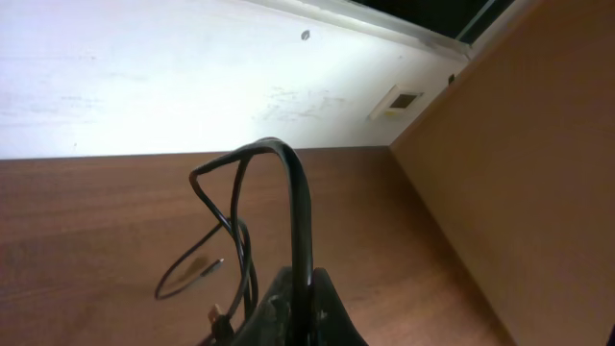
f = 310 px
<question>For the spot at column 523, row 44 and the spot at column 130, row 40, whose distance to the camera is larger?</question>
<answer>The spot at column 523, row 44.</answer>
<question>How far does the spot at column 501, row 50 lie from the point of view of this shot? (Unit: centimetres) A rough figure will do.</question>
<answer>84 cm.</answer>
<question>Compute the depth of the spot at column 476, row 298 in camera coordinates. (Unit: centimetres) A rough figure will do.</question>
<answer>88 cm.</answer>
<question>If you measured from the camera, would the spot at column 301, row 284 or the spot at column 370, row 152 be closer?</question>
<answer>The spot at column 301, row 284.</answer>
